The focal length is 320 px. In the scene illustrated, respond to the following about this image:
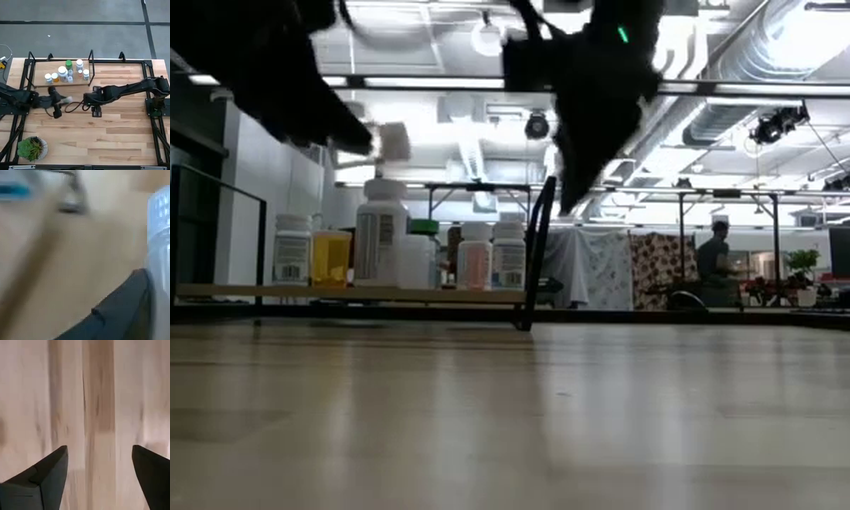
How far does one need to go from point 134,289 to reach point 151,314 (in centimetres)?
1.1

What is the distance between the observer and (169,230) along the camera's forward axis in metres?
0.100

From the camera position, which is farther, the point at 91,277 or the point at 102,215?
the point at 102,215

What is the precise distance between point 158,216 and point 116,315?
45 mm

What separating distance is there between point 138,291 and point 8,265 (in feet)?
0.690

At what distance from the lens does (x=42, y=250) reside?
1.130 feet

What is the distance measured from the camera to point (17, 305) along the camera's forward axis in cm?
31.7

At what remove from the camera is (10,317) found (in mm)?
311

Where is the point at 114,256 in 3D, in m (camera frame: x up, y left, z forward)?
(-0.001, -0.029, 0.316)

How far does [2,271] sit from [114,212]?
0.127 metres

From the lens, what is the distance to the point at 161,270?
0.316 feet

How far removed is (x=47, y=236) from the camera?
35.3cm

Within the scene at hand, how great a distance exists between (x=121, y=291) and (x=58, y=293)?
8.91 inches

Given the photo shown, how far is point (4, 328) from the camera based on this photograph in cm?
30.8

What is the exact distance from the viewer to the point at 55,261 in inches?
13.11

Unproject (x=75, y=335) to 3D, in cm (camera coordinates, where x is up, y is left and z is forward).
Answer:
(-1.6, 0.1, 6.8)

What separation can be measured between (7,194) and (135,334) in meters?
0.265

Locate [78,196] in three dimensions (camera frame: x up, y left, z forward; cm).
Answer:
(6.4, 0.6, 36.6)

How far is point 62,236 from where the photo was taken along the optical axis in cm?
34.8
